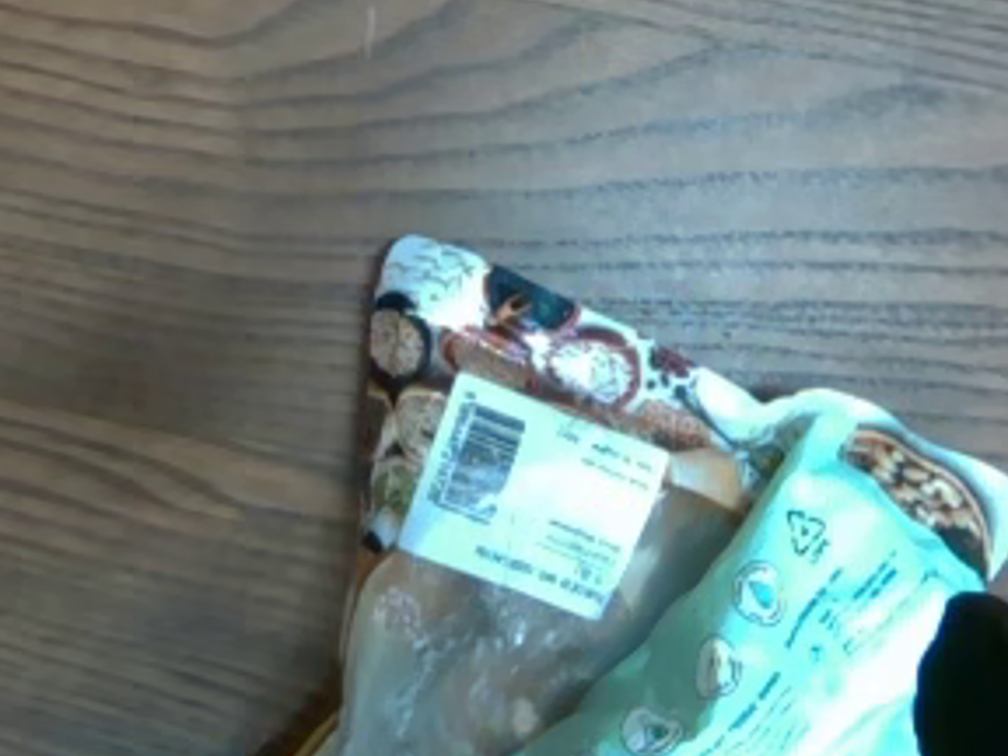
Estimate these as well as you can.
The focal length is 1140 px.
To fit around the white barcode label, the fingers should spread 4.8 cm.
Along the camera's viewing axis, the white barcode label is 24.0 cm out.
